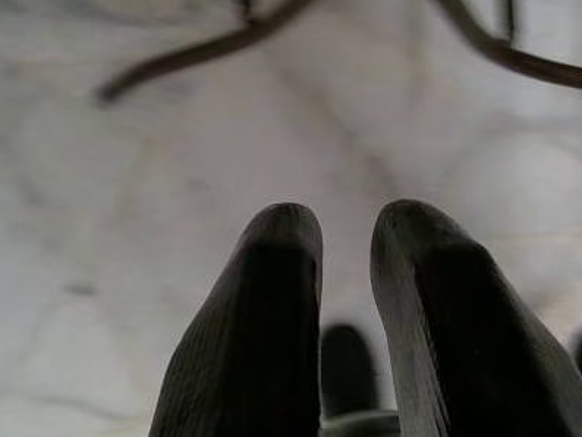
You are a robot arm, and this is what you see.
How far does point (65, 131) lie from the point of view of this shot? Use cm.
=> The z-distance from the camera to point (65, 131) is 79.2 centimetres.
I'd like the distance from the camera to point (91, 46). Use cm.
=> Point (91, 46) is at a depth of 81.4 centimetres.
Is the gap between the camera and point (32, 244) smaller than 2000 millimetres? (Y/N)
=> Y
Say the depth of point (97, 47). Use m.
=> From the viewpoint of this photo, point (97, 47) is 0.813 metres away.
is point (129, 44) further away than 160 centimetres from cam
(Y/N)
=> N
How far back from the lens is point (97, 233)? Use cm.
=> The distance between the lens and point (97, 233) is 74.2 centimetres.
